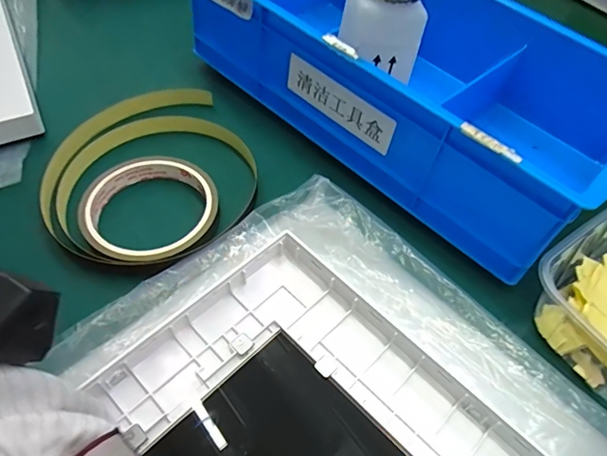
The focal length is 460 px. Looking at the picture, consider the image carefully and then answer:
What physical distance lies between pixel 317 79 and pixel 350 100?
0.033m

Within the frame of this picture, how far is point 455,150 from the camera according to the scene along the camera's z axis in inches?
11.01

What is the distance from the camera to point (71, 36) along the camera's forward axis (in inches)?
18.18

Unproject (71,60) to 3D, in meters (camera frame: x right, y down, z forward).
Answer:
(-0.223, -0.161, 0.452)

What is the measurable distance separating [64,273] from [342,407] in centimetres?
74.8

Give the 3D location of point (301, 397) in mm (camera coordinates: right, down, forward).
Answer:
(-4, 351, 939)

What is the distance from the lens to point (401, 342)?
0.256m

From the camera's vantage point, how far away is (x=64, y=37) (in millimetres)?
460

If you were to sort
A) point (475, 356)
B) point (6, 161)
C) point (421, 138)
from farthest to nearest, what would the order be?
point (6, 161), point (421, 138), point (475, 356)

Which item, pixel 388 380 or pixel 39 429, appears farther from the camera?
pixel 388 380

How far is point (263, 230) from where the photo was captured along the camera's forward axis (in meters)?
0.310

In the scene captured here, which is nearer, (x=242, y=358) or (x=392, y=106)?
(x=242, y=358)

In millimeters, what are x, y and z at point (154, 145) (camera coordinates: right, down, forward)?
(-120, -67, 377)

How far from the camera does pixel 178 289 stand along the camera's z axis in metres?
0.282

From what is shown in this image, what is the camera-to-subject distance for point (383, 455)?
907mm

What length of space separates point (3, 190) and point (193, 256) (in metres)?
0.151

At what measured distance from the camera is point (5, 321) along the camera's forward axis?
0.523ft

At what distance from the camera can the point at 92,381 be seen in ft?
0.755

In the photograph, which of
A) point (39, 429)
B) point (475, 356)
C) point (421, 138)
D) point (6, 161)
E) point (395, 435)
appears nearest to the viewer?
point (39, 429)

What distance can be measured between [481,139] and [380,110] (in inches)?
2.93

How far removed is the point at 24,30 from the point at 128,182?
0.734 ft

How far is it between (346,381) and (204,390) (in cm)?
7.7

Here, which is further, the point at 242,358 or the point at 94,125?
the point at 94,125
